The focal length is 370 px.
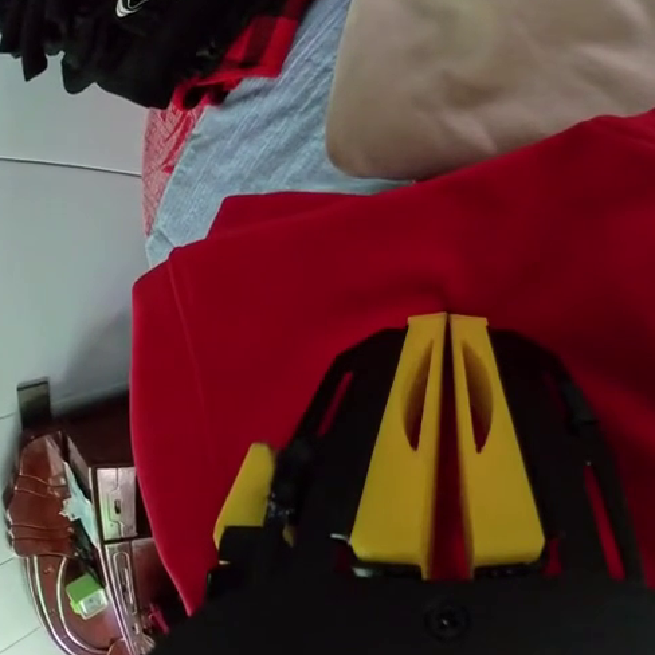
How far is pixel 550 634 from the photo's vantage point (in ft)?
0.11

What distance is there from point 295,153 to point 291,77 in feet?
0.33

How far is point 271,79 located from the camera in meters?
0.40

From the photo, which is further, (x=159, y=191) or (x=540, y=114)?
(x=159, y=191)

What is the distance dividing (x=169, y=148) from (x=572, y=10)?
22.28 inches

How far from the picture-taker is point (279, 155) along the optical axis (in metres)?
0.39

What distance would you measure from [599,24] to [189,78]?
0.43 metres

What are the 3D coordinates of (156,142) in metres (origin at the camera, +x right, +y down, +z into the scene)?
(-0.307, -0.296, 0.574)

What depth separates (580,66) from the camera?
12.9 centimetres

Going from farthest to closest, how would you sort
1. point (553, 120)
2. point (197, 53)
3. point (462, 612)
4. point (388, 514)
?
point (197, 53) > point (553, 120) > point (388, 514) > point (462, 612)

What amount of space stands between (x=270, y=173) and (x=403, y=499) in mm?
395

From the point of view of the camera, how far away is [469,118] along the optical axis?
166 millimetres

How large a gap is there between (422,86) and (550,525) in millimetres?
207

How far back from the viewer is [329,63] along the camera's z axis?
1.137 ft

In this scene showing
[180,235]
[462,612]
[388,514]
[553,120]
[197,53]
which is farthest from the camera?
[180,235]

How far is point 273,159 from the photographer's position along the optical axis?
0.40 metres

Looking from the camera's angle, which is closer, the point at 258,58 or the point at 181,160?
the point at 258,58

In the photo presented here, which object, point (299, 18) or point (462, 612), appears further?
point (299, 18)

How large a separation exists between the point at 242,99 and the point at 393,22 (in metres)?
0.31

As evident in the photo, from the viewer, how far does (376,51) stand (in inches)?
7.37

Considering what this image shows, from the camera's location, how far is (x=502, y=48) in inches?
5.70

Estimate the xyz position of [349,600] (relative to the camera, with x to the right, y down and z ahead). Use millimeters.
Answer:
(0, 41, 48)

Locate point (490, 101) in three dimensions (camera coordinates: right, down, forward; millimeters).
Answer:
(75, -119, 158)
